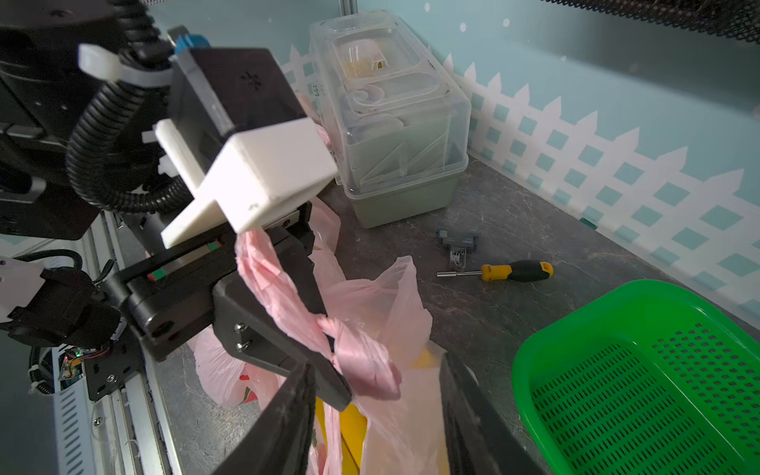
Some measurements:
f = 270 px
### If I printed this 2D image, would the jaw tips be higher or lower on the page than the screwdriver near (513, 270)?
lower

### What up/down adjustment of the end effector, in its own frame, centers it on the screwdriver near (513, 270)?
161 millimetres down

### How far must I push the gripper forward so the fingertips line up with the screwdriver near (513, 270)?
302 millimetres

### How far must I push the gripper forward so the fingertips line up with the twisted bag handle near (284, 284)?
29 millimetres

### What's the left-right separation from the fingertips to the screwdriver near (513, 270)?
226 millimetres right

